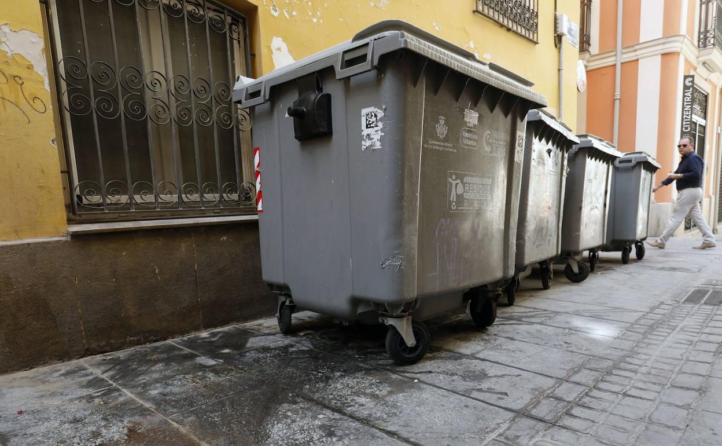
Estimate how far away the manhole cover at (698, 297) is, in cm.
374.6
